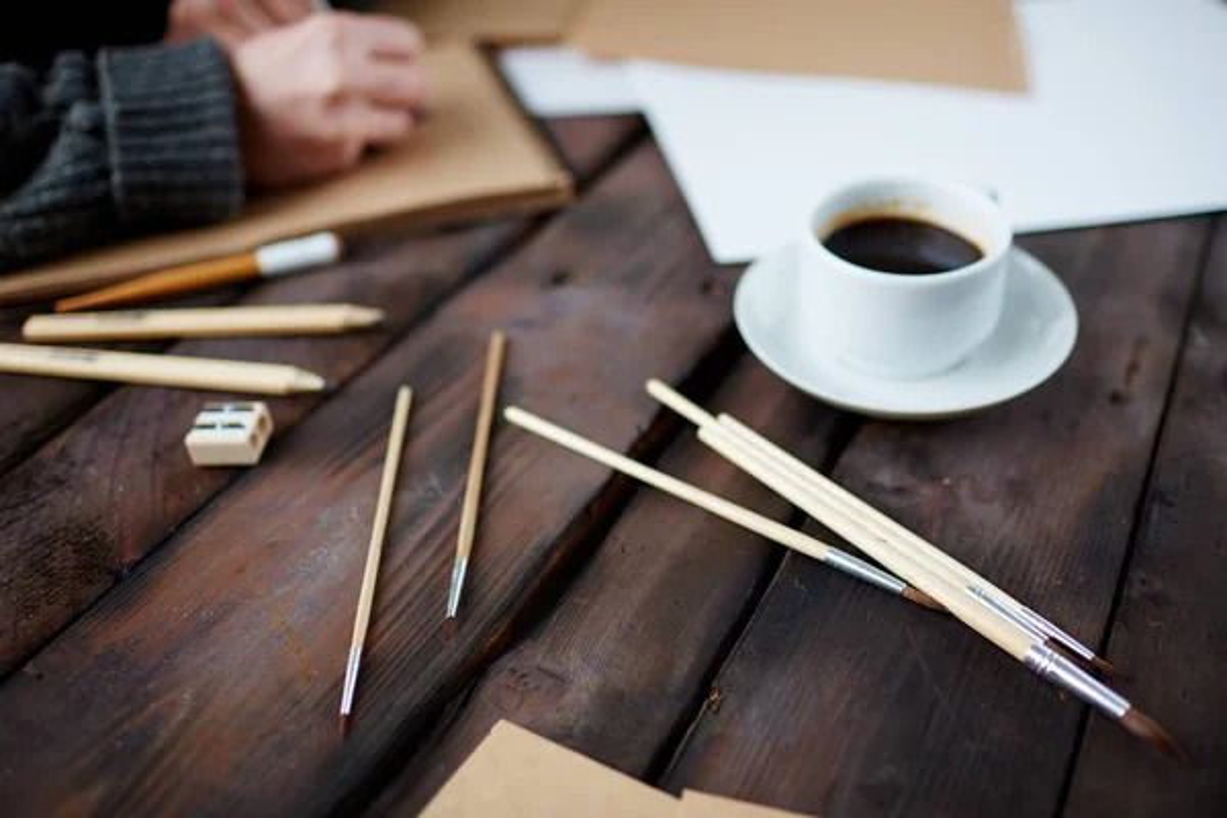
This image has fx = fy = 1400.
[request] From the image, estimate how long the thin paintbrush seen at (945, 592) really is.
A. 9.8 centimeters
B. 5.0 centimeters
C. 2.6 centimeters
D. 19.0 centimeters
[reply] D
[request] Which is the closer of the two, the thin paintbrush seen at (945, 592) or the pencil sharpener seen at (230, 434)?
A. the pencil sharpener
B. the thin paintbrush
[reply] B
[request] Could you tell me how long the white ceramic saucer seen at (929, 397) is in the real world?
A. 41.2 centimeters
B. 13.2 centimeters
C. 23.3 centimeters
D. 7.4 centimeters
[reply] B
